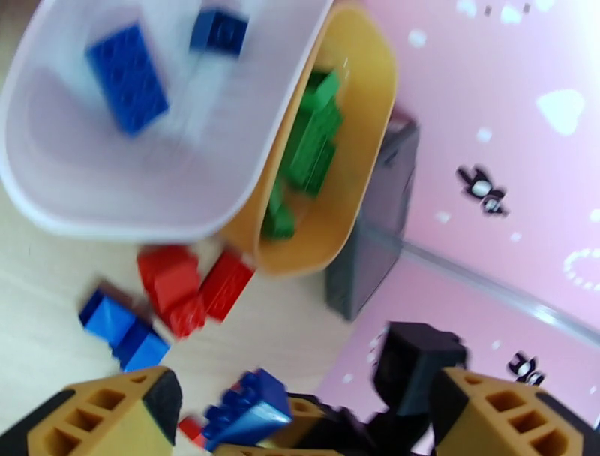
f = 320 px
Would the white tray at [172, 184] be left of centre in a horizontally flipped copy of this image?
no

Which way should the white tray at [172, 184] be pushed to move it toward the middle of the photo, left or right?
right

